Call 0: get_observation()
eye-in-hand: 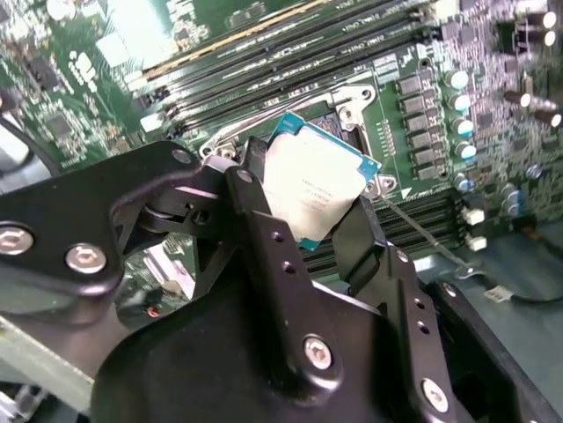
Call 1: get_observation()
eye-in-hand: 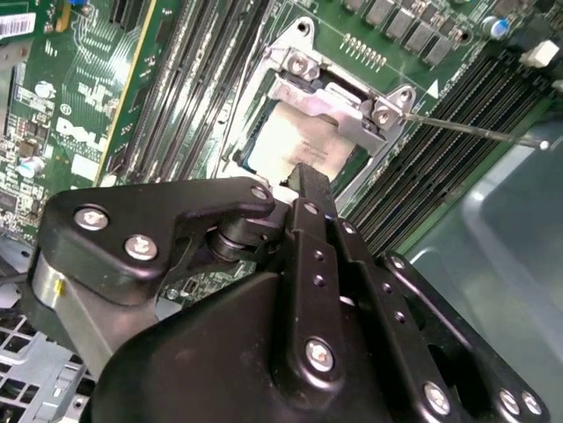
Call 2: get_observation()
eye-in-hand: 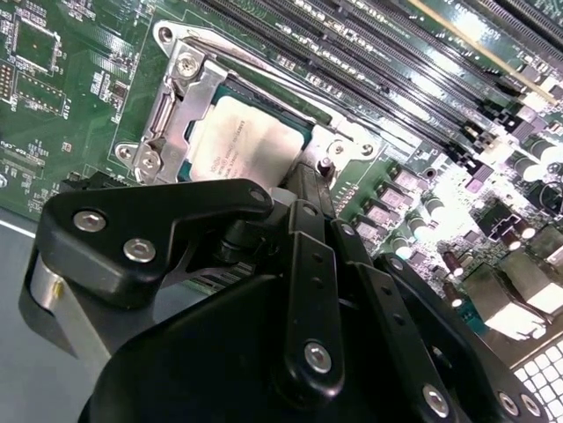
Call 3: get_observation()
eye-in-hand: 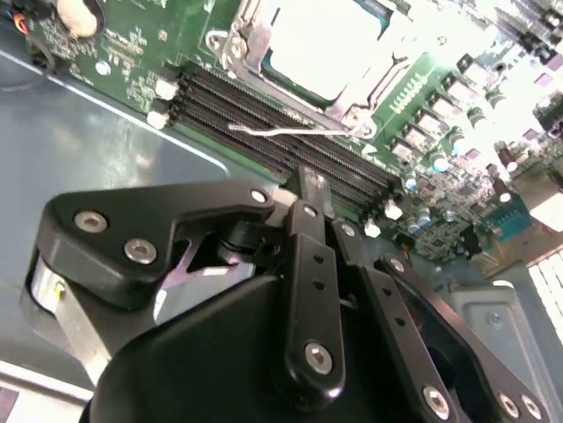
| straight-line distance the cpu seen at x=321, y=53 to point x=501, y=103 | 9.2 centimetres |
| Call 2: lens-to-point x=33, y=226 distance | 18.2 centimetres |
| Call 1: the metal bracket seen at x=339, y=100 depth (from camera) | 15.0 centimetres |
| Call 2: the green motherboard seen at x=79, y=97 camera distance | 14.9 centimetres |
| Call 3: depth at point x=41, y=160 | 21.4 centimetres |
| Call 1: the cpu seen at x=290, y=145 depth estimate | 17.0 centimetres |
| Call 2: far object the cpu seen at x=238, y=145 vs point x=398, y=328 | The cpu seen at x=238, y=145 |
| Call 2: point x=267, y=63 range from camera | 13.6 centimetres |
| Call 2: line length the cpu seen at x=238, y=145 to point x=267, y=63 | 3.5 centimetres |
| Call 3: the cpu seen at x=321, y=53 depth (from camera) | 16.6 centimetres |
